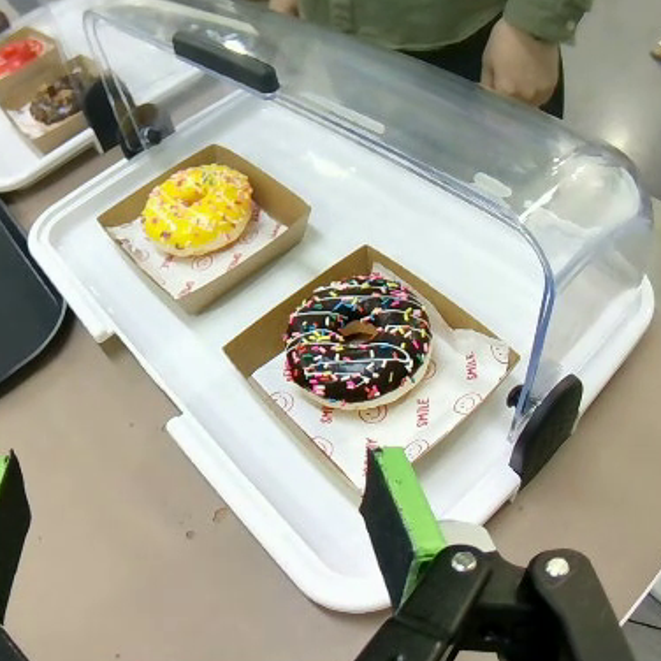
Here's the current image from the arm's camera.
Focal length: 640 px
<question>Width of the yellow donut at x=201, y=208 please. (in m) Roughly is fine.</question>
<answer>0.09 meters</answer>
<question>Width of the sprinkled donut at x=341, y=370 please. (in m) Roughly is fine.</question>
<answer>0.09 meters</answer>
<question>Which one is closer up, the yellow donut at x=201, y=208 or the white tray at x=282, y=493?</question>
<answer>The white tray</answer>
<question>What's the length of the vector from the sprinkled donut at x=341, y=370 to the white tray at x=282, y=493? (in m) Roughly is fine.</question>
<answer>0.08 meters</answer>
